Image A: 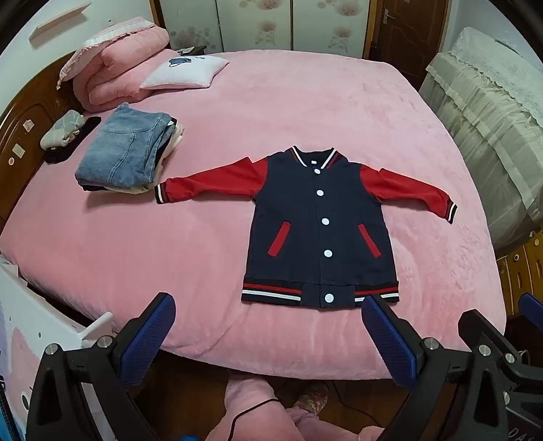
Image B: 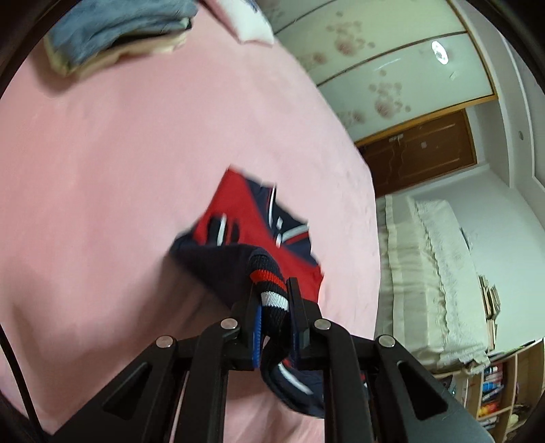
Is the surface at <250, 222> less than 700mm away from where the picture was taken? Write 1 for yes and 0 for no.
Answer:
1
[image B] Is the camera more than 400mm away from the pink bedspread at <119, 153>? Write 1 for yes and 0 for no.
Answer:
0
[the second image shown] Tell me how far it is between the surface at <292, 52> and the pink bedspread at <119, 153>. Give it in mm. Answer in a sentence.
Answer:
distance from the surface at <292, 52> to the pink bedspread at <119, 153> is roughly 2055mm
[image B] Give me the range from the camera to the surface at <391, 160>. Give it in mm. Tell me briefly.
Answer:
The surface at <391, 160> appears at a camera distance of 2332mm.
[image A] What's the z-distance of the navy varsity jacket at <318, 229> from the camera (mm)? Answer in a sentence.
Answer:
The camera depth at the navy varsity jacket at <318, 229> is 472mm.
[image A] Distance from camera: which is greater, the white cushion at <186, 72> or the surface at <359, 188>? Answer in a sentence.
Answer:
Depth comparison of the white cushion at <186, 72> and the surface at <359, 188>: the farther is the white cushion at <186, 72>.
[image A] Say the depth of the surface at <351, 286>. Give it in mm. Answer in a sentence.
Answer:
Looking through the camera, the surface at <351, 286> is about 398mm away.
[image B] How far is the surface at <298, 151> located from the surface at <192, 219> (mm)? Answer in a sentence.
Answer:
The distance from the surface at <298, 151> to the surface at <192, 219> is 422mm.
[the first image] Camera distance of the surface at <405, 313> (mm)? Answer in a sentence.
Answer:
From the look of it, the surface at <405, 313> is 372mm from the camera.
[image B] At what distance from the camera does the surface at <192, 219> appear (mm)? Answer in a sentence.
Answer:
The distance between the camera and the surface at <192, 219> comes out to 247mm.
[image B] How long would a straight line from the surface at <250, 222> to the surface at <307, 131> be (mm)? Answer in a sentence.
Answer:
The straight-line distance between the surface at <250, 222> and the surface at <307, 131> is 535mm.
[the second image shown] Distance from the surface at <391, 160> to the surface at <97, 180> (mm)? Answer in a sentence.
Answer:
Between the surface at <97, 180> and the surface at <391, 160>, the distance is 2927mm.
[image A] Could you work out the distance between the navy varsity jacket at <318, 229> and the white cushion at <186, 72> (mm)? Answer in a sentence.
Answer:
In the real scene, the navy varsity jacket at <318, 229> and the white cushion at <186, 72> are separated by 1040mm, point to point.
